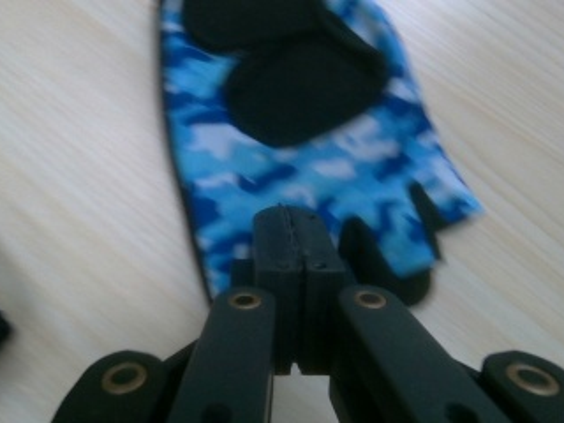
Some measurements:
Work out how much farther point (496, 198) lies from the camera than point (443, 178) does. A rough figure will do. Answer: roughly 3 centimetres
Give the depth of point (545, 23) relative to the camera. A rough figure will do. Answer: roughly 18 centimetres
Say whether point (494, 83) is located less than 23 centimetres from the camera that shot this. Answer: yes
